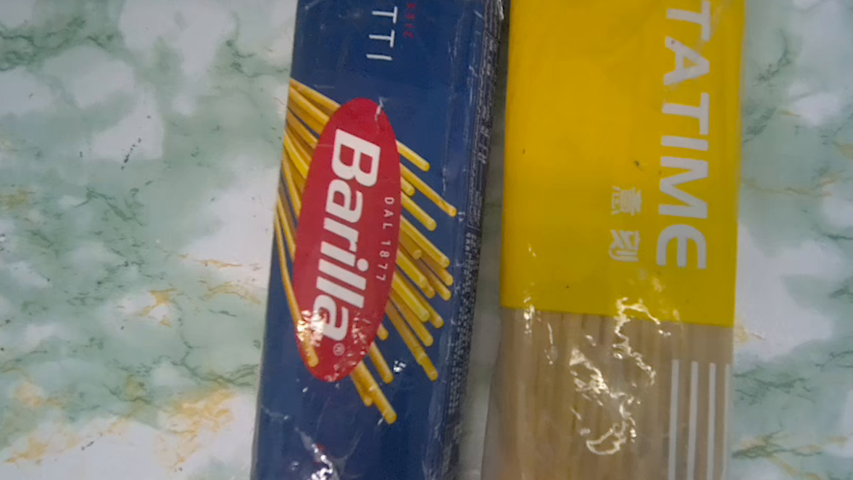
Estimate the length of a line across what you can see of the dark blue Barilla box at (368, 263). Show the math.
True size ~ 6.7 cm
Endpoints: (272, 254), (475, 275)
Apparent size = sqrt((475 - 272)**2 + (275 - 254)**2) = 204 px
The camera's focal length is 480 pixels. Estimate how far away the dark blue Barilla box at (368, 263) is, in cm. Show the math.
Depth = focal length * true size / apparent size = 480 * 6.7 / 204 = 15.8 cm
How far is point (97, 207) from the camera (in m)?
0.22
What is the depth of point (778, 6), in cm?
18.1
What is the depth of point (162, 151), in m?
0.21
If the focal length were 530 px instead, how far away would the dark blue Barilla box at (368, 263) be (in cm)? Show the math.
Depth = focal length * true size / apparent size = 530 * 6.7 / 204 = 17.4 cm
